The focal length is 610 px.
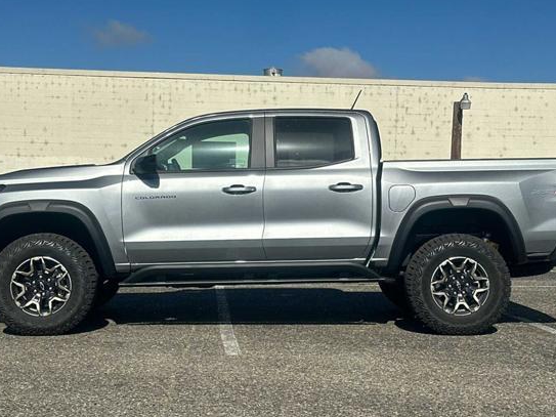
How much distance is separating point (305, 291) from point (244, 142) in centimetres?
298

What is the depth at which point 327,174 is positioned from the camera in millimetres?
5546

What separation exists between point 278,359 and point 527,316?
3.24 metres

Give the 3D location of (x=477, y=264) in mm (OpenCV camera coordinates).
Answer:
(1801, 508, 5503)

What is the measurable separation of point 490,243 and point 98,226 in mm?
3638

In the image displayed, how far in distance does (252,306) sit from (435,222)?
232cm

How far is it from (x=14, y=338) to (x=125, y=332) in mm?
957

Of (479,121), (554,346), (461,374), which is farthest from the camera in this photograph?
(479,121)

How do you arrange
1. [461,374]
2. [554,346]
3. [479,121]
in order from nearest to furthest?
[461,374] < [554,346] < [479,121]

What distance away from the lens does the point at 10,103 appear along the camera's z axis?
16.9 meters

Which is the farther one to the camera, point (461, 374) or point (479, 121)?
point (479, 121)

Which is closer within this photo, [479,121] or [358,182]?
[358,182]

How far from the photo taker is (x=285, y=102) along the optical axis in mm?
17650

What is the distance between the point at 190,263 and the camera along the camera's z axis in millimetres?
5468

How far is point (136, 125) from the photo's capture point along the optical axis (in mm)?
17273

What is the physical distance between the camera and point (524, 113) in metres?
18.2

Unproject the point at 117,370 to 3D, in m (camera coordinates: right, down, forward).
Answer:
(-1.19, 1.19, 4.45)

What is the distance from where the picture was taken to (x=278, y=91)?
17.6 meters

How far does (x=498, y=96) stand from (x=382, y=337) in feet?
47.7

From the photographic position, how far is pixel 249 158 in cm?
564

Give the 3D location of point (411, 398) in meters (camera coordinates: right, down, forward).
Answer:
(0.87, 1.23, 3.95)

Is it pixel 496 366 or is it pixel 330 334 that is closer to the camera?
pixel 496 366

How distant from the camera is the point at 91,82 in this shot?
1706 centimetres
